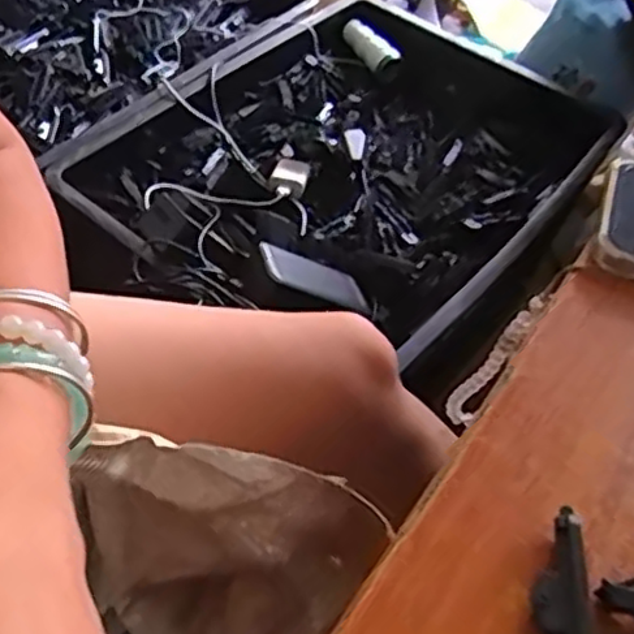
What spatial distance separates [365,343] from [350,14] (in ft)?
2.502

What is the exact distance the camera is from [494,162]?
0.985 m

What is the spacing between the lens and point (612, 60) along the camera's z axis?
1.059 metres

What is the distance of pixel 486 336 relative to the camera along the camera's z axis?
1.317 meters

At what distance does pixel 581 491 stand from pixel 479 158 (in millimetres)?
732

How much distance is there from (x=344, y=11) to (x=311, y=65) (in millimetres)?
115

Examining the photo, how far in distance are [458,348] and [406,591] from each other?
1084 mm

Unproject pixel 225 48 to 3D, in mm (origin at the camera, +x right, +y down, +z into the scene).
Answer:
(-126, -368, 1028)

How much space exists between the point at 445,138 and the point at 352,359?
617mm

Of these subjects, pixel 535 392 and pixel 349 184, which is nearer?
pixel 535 392

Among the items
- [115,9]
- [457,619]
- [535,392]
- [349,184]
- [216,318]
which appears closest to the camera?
[457,619]

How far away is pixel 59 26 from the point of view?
1026 mm

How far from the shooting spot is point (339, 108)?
1.015m

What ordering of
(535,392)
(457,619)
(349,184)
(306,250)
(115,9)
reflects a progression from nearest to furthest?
(457,619), (535,392), (306,250), (349,184), (115,9)

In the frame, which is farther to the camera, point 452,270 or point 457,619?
point 452,270

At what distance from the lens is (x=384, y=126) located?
1036 millimetres

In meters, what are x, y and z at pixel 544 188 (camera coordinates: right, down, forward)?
(0.266, -0.159, 0.985)

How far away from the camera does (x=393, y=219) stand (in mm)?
906

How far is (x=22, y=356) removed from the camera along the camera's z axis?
223 mm

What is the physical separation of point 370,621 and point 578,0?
1.024 meters

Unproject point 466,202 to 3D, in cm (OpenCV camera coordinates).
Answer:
(16.5, -13.5, 92.3)

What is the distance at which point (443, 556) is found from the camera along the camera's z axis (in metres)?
0.291

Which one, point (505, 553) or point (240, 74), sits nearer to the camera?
point (505, 553)
